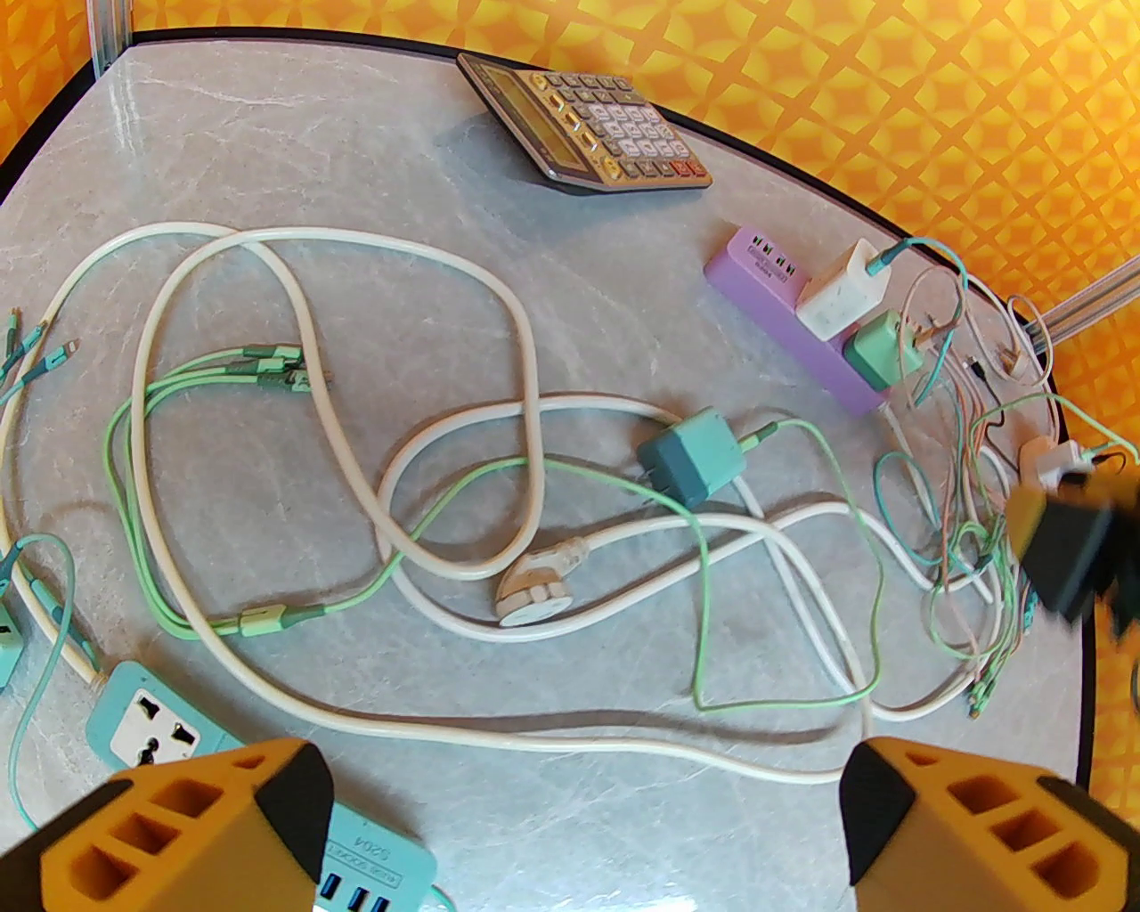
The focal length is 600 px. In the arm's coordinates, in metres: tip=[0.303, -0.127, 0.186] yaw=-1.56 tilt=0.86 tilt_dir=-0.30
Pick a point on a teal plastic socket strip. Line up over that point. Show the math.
Teal plastic socket strip: pixel (374, 869)
Spot straight below the gripper: (409, 704)
Error right in the image: about -0.021 m
Error up in the image: about -0.075 m
Image right, in the arm's axes = (cos(yaw), sin(yaw)) = (cos(-1.56), sin(-1.56)) = (0.011, -1.000)
Image up, in the arm's axes = (-sin(yaw), cos(yaw)) = (1.000, 0.011)
Move = error right * image right + error up * image up = -0.021 * (0.011, -1.000) + (-0.075) * (1.000, 0.011) = (-0.075, 0.020) m
New position = tip + move = (0.303, -0.127) + (-0.075, 0.020) = (0.228, -0.107) m
Length of the move = sqrt((-0.075)^2 + 0.020^2) = 0.078 m
Lined up before the move (within 0.02 m)? 0.078 >= 0.02, so no
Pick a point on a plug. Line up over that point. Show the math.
Plug: pixel (844, 292)
Spot straight below the gripper: (409, 704)
Error right in the image: about 0.237 m
Error up in the image: about 0.232 m
Image right, in the arm's axes = (cos(yaw), sin(yaw)) = (cos(-1.56), sin(-1.56)) = (0.011, -1.000)
Image up, in the arm's axes = (-sin(yaw), cos(yaw)) = (1.000, 0.011)
Move = error right * image right + error up * image up = 0.237 * (0.011, -1.000) + 0.232 * (1.000, 0.011) = (0.235, -0.234) m
New position = tip + move = (0.303, -0.127) + (0.235, -0.234) = (0.538, -0.361) m
Length of the move = sqrt(0.235^2 + (-0.234)^2) = 0.332 m
Lined up before the move (within 0.02 m)? 0.332 >= 0.02, so no
